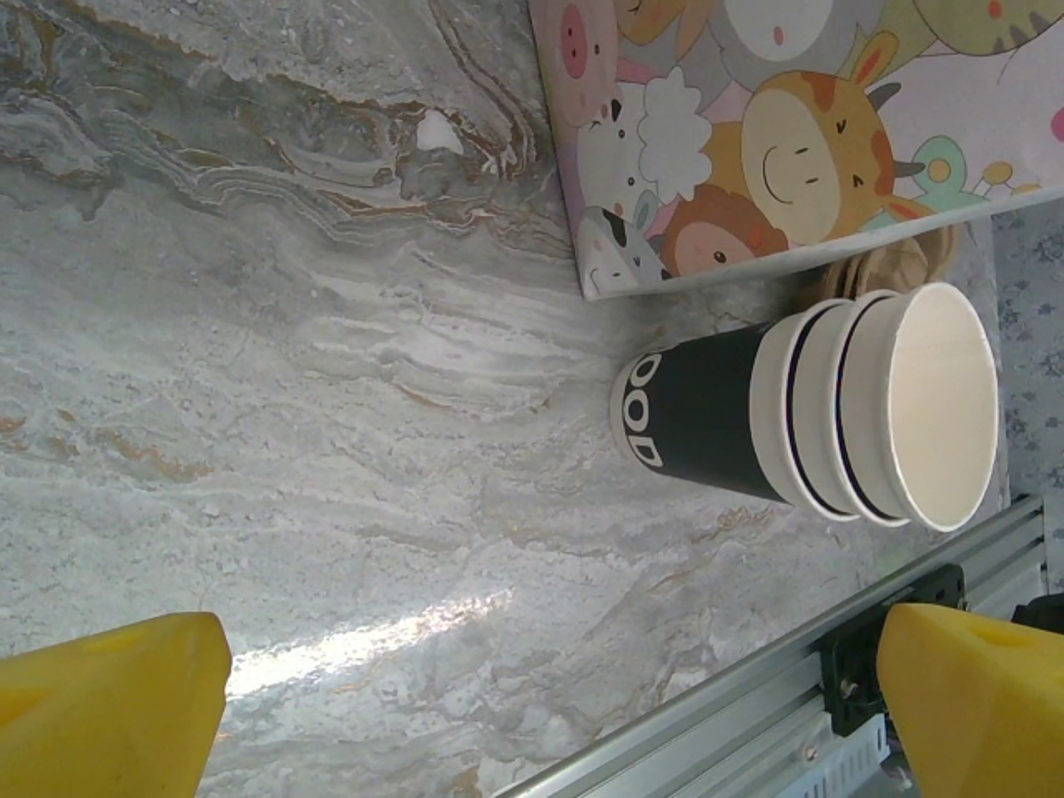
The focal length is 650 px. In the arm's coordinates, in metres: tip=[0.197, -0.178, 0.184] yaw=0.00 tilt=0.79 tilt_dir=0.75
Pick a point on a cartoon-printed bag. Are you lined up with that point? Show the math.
Cartoon-printed bag: pixel (740, 137)
Where the gripper would land if lowered vertically: (264, 521)
Gap right in the picture ≈ 0.119 m
Gap up in the picture ≈ 0.129 m
Picture right, in the arm's axes = (cos(yaw), sin(yaw)) = (cos(0.00), sin(0.00)) = (1.000, 0.000)
Picture up, in the arm's axes = (-sin(yaw), cos(yaw)) = (0.000, 1.000)
Move = gap right · picture right + gap up · picture up = 0.119 · (1.000, 0.000) + 0.129 · (0.000, 1.000) = (0.119, 0.129) m
New position = tip + move = (0.197, -0.178) + (0.119, 0.129) = (0.316, -0.049) m
Distance to move = √(0.119² + 0.129²) = 0.176 m
Lined up (within 0.02 m)? 0.176 ≥ 0.02, so no
